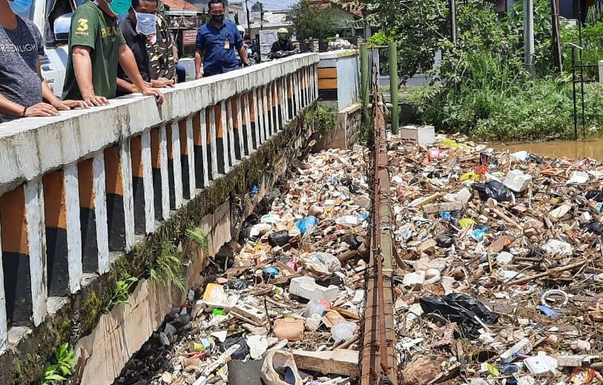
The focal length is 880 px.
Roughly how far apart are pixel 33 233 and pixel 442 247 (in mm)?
5209

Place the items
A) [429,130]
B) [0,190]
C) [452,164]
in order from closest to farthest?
[0,190]
[452,164]
[429,130]

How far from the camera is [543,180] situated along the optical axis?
35.0 ft

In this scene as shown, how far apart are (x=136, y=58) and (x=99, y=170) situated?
339 cm

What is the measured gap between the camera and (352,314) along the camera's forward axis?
20.1 ft

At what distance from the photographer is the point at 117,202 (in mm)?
4500

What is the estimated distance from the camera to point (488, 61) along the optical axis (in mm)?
17486

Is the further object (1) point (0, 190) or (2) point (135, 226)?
(2) point (135, 226)

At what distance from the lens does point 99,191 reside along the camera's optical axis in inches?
165

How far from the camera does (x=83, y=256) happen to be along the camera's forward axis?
4138mm

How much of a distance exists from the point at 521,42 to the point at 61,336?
16437 mm

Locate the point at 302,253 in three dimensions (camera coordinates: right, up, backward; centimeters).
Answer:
(1, -55, -797)

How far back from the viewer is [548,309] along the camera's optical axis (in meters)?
6.29

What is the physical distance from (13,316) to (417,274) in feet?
13.9

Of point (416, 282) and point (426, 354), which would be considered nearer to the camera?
point (426, 354)

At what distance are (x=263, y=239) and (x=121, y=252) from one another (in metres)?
4.03

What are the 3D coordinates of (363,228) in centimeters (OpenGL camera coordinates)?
(60, -35, -859)

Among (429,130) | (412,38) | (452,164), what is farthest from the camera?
(412,38)

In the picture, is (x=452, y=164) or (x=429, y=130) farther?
(x=429, y=130)

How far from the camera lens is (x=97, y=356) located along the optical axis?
403cm

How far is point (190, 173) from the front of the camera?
6.02 meters

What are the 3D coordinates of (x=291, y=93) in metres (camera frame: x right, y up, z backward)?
(-0.13, 1.30, -11.76)

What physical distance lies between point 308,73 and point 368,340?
354 inches
